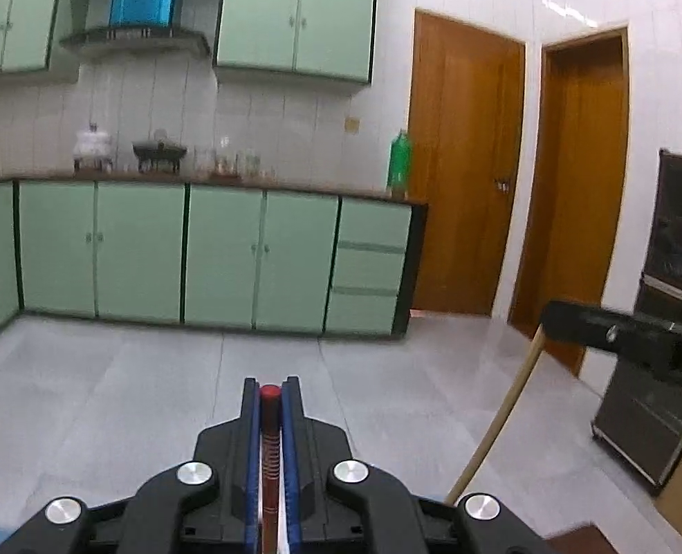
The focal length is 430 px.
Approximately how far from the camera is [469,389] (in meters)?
1.90

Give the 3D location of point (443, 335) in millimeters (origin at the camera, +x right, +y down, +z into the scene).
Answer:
(630, 351, 2515)

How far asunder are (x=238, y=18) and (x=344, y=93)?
2.572 feet

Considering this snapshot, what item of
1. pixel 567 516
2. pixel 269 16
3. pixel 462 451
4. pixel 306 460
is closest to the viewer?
pixel 306 460

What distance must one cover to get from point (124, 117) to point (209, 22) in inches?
30.11

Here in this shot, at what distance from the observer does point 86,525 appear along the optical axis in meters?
0.05

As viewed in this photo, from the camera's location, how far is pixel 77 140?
6.001 feet

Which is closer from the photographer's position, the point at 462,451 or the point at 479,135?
the point at 462,451

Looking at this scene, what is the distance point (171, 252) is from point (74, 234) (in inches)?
20.22

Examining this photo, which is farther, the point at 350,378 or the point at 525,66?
the point at 525,66

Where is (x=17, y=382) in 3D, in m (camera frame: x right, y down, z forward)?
(-1.248, 0.426, 1.270)

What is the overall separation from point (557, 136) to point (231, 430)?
10.108 feet

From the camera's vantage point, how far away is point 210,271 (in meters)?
1.98

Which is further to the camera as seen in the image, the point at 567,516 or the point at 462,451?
the point at 462,451

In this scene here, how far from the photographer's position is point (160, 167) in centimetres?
202.4

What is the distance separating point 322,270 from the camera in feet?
6.87

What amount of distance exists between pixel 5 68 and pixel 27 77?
8.00 inches

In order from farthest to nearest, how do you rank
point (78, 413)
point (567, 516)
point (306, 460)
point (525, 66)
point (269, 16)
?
point (525, 66) → point (269, 16) → point (78, 413) → point (567, 516) → point (306, 460)

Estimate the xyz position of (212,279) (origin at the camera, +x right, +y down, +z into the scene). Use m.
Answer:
(-0.620, 0.013, 1.994)

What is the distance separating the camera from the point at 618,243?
1.94 meters

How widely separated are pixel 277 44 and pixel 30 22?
135.5 centimetres

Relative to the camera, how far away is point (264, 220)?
1964mm

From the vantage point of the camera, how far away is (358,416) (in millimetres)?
1575
